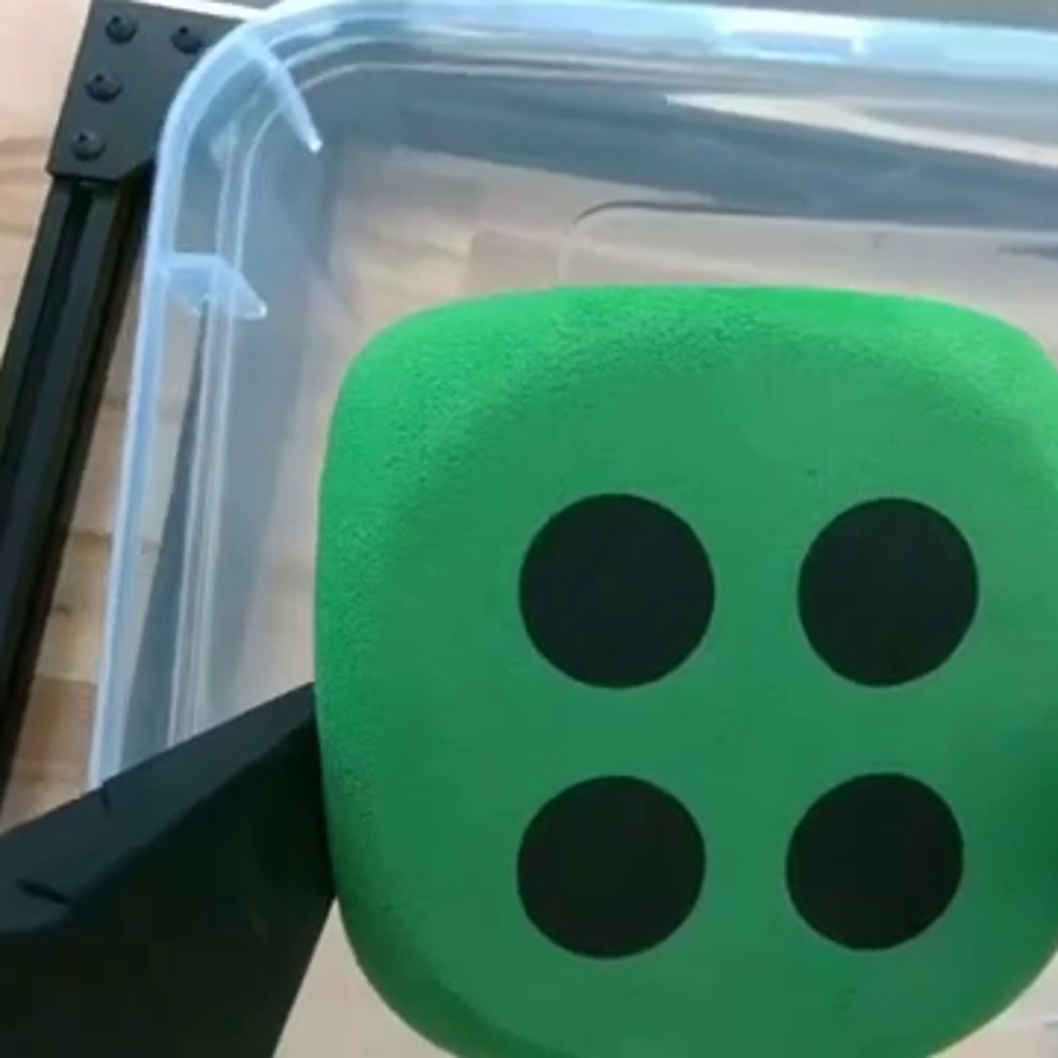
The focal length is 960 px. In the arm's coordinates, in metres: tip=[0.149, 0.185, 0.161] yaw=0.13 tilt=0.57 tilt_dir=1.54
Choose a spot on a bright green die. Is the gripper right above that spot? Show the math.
Bright green die: at (715, 753)
Where the gripper would land: (716, 702)
Offset right in the picture: about -0.004 m
Offset up in the picture: about -0.006 m
Picture right, in the arm's axes = (cos(yaw), sin(yaw)) = (cos(0.13), sin(0.13)) = (0.992, 0.130)
Picture up, in the arm's axes = (-sin(yaw), cos(yaw)) = (-0.130, 0.992)
Move = offset right * picture right + offset up * picture up = -0.004 * (0.992, 0.130) + (-0.006) * (-0.130, 0.992) = (-0.003, -0.006) m
New position = tip + move = (0.149, 0.185) + (-0.003, -0.006) = (0.146, 0.179) m
Distance to move = sqrt((-0.003)^2 + (-0.006)^2) = 0.007 m
Lined up (within 0.02 m)? 0.007 < 0.02, so yes
